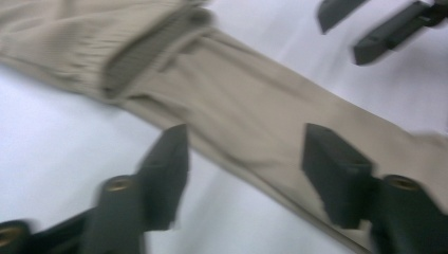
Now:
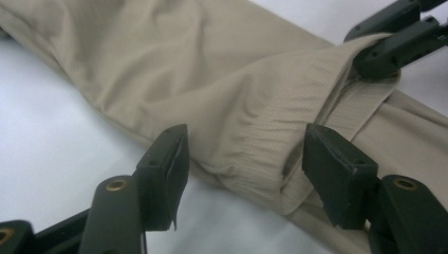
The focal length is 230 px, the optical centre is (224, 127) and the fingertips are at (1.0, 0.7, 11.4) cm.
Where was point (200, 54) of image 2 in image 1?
[68, 6]
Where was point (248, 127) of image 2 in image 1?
[85, 46]
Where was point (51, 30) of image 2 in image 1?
out of view
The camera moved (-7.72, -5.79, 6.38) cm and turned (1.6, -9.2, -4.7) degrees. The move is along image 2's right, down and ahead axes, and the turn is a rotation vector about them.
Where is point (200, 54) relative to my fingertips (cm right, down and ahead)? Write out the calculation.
Match in image 1: (68, 6)
Lens distortion: small
Corrected for the turn = (68, 6) rotated by (-1.6, 9.2, 4.7) degrees = (127, 14)
Parallax in x = 127 - 200 = -73 px
Pixels from centre = 127 - 224 = -97 px
Depth = (focal length * move right - pixels from centre * move ahead) / parallax = (230 * (-7.72) - (-97) * 6.38) / (-73) = (-1775.6 - (-618.86)) / (-73) = -1156.74 / (-73) = 15.8 cm
Right of the camera = (x - centre x) * depth / focal length = (200 - 224) * 15.8 / 230 = -1.6 cm
Down from the camera = (y - centre y) * depth / focal length = (54 - 127) * 15.8 / 230 = -5.0 cm
Offset = (right, down, depth) - fingertips = (-1.6, -5.0, 15.8) - (1.0, 0.7, 11.4) = (-2.6, -5.7, 4.4) cm
Would the fingertips close on that exact spot? no
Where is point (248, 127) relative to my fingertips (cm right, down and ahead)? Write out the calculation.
Match in image 1: (85, 46)
Lens distortion: small
Corrected for the turn = (85, 46) rotated by (-1.6, 9.2, 4.7) degrees = (138, 50)
Parallax in x = 138 - 248 = -110 px
Pixels from centre = 138 - 224 = -86 px
Depth = (focal length * move right - pixels from centre * move ahead) / parallax = (230 * (-7.72) - (-86) * 6.38) / (-110) = (-1775.6 - (-548.68)) / (-110) = -1226.92 / (-110) = 11.2 cm
Right of the camera = (x - centre x) * depth / focal length = (248 - 224) * 11.2 / 230 = 1.2 cm
Down from the camera = (y - centre y) * depth / focal length = (127 - 127) * 11.2 / 230 = 0.0 cm
Offset = (right, down, depth) - fingertips = (1.2, 0.0, 11.2) - (1.0, 0.7, 11.4) = (0.2, -0.7, -0.2) cm
Would the fingertips close on that exact spot? yes
